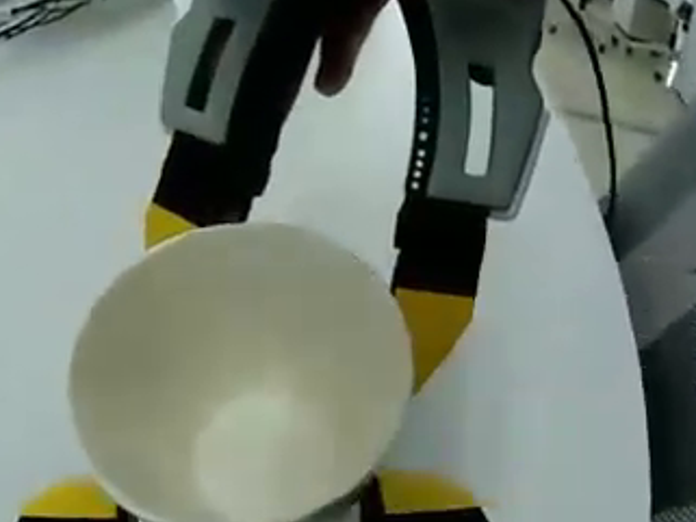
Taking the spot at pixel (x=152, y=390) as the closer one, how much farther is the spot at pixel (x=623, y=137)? 1756 millimetres
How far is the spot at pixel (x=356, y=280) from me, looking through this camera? 110 millimetres
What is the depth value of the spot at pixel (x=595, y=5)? 3087 millimetres
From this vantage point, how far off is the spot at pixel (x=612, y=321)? 245 millimetres
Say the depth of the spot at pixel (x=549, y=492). 182 millimetres
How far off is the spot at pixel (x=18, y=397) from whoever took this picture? 192 millimetres
